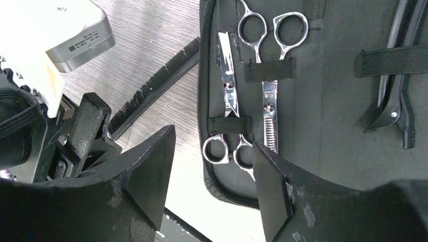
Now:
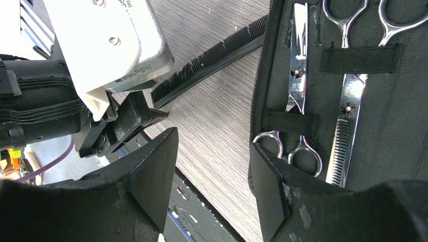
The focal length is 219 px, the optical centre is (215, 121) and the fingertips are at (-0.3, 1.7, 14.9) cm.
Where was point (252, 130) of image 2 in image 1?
[201, 137]
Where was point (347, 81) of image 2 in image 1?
[265, 87]
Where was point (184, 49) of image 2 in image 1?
[133, 76]
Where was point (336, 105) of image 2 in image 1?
[261, 106]
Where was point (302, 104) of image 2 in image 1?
[236, 108]
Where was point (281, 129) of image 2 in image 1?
[224, 131]
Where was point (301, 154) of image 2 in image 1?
[242, 150]
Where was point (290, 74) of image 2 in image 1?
[224, 86]
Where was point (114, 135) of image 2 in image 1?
[75, 154]
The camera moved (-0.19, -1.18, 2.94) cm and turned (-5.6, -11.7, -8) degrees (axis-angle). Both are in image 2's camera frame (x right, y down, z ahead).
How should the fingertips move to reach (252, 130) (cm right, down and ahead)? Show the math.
In image 1: (201, 137)
Lens distortion: small
With the camera's turn undone = (201, 137) rotated by (5.6, 11.7, 8) degrees = (245, 117)
Disparity in y = 117 − 130 = -13 px
Pixels from centre = 117 − 121 = -4 px
Depth = (focal length × move down − pixels from centre × move ahead) / disparity = (219 × (-1.18) − (-4) × 2.94) / (-13) = (-258.42 − (-11.76)) / (-13) = -246.66 / (-13) = 19.0 cm
Right of the camera = (x − centre x) × depth / focal length = (252 − 215) × 19.0 / 219 = 3.2 cm
Down from the camera = (y − centre y) × depth / focal length = (130 − 121) × 19.0 / 219 = 0.8 cm
From the fingertips = (right, down, depth) − fingertips = (3.2, 0.8, 19.0) − (-0.3, 1.7, 14.9) = (3.5, -0.9, 4.1) cm
Is that point where the fingertips would close? no
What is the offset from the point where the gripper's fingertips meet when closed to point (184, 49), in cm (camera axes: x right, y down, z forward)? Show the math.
In image 1: (133, 76)
Lens distortion: small
With the camera's turn undone = (133, 76) rotated by (5.6, 11.7, 8) degrees = (188, 48)
Disparity in x = 188 − 184 = 4 px, too small to triangulate
Estimated depth ≈ 23.1 cm
Right of the camera = (x − centre x) × depth / focal length = (184 − 215) × 23.1 / 219 = -3.3 cm
Down from the camera = (y − centre y) × depth / focal length = (49 − 121) × 23.1 / 219 = -7.6 cm
From the fingertips = (right, down, depth) − fingertips = (-3.3, -7.6, 23.1) − (-0.3, 1.7, 14.9) = (-3.0, -9.3, 8.2) cm
Is that point where the fingertips would close? no
